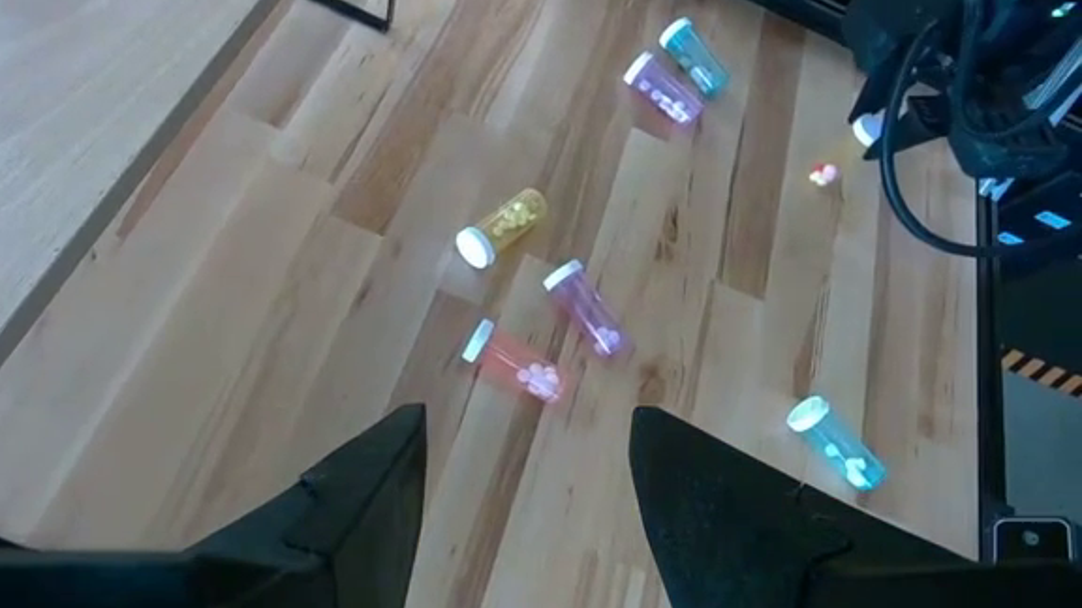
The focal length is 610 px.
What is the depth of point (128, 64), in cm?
22.6
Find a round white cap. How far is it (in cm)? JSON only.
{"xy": [474, 246], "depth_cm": 38.3}
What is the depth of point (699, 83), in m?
0.492
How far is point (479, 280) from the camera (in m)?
0.392
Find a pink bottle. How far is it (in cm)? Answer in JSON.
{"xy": [515, 368], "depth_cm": 37.5}
